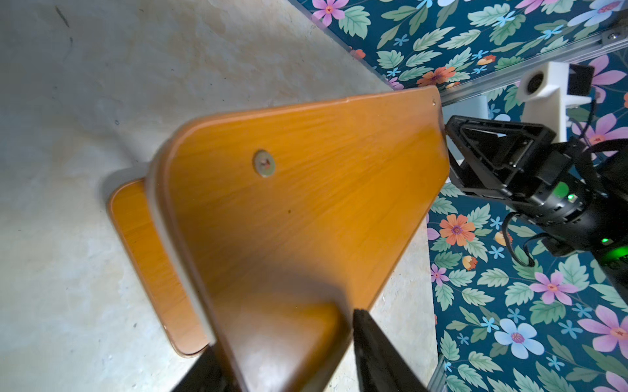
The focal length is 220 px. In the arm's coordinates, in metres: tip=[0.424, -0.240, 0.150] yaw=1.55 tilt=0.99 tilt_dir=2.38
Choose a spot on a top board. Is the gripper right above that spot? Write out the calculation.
Top board: pixel (306, 203)
Going straight down, the gripper lands at: (303, 321)
Offset right in the picture ≈ -0.014 m
Offset up in the picture ≈ 0.045 m
Picture right, in the arm's axes = (cos(yaw), sin(yaw)) = (cos(1.55), sin(1.55)) = (0.021, 1.000)
Picture up, in the arm's axes = (-sin(yaw), cos(yaw)) = (-1.000, 0.021)
Move = offset right × picture right + offset up × picture up = -0.014 × (0.021, 1.000) + 0.045 × (-1.000, 0.021) = (-0.045, -0.013) m
New position = tip + move = (0.424, -0.240) + (-0.045, -0.013) = (0.379, -0.253) m
Distance to move = √((-0.045)² + (-0.013)²) = 0.047 m
Lined up (within 0.02 m)? 0.047 ≥ 0.02, so no
